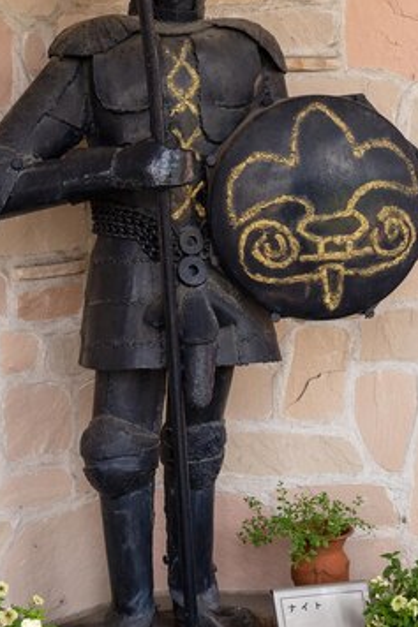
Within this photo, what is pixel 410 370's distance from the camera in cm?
326

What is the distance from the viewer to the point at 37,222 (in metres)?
3.11

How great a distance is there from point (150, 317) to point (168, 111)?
410 millimetres

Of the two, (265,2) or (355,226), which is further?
(265,2)

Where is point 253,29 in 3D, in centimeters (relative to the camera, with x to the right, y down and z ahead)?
(9, -59, 276)

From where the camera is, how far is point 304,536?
122 inches

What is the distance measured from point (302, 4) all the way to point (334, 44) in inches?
4.8

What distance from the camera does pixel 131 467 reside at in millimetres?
2767

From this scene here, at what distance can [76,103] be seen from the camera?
2680 millimetres

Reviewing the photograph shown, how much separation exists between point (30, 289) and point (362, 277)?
0.84 metres

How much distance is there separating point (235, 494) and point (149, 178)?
109 centimetres

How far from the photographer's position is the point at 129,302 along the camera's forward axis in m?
2.70

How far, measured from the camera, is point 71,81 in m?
2.67

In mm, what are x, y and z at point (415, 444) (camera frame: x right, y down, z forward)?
(497, 316, 3289)

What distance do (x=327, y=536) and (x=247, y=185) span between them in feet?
3.06

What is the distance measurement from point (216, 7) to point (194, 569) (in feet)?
4.21

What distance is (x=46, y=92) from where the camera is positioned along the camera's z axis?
2654 millimetres

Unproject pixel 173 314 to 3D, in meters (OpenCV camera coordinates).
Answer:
(-0.07, 0.00, 2.60)

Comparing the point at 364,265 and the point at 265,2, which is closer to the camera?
the point at 364,265

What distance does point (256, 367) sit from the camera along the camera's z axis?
3292mm
